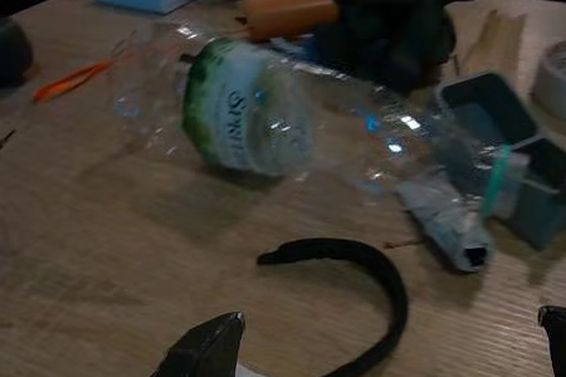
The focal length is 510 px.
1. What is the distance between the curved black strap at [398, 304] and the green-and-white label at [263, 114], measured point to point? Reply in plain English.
The distance separating the curved black strap at [398, 304] and the green-and-white label at [263, 114] is roughly 12.8 cm.
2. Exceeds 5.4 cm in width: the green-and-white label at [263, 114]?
Yep.
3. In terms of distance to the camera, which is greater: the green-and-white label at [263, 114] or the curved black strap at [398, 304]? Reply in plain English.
Between the green-and-white label at [263, 114] and the curved black strap at [398, 304], the more distant from the lens is the green-and-white label.
